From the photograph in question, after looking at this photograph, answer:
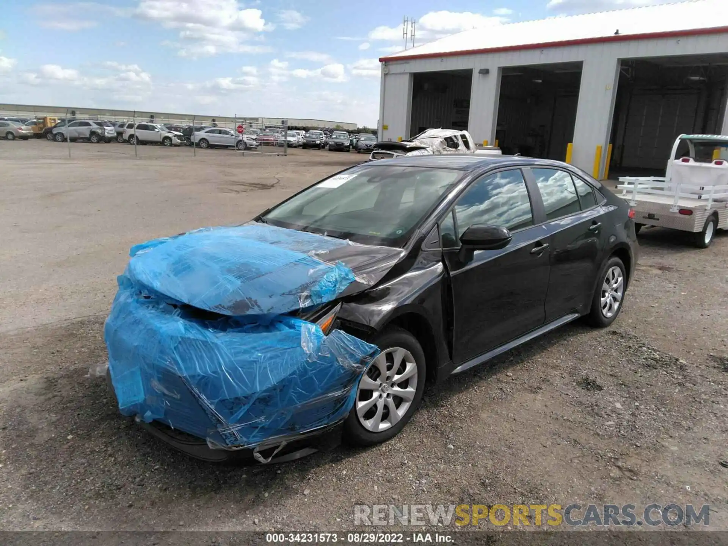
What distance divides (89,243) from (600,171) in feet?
62.4

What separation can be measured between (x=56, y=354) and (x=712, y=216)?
10054mm

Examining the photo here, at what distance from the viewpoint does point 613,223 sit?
5.10 metres

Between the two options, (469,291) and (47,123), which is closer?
(469,291)

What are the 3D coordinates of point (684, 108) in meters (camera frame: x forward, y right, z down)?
(29.50, 17.55, -9.01)

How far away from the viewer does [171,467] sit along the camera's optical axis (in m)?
2.97

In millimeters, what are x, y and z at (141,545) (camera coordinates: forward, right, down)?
(2414, -998, 1222)

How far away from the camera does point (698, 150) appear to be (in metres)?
10.9

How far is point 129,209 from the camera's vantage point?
1142 centimetres

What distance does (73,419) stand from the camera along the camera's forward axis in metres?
3.36

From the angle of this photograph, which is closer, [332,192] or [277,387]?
[277,387]

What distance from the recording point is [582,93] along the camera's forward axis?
2139 centimetres

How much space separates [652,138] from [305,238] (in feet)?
108

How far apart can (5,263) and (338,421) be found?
20.2ft

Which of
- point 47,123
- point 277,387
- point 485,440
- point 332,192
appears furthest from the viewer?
point 47,123

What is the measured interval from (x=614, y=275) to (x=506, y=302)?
195cm

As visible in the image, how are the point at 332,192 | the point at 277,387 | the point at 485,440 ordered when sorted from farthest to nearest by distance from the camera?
the point at 332,192
the point at 485,440
the point at 277,387

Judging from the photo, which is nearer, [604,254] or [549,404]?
[549,404]

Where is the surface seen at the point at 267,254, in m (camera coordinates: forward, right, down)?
(3.10, -0.56, -0.11)

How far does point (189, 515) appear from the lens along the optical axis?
261cm

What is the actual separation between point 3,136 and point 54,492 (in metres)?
46.1

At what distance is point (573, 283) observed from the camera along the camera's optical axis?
181 inches

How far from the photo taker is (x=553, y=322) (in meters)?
4.51
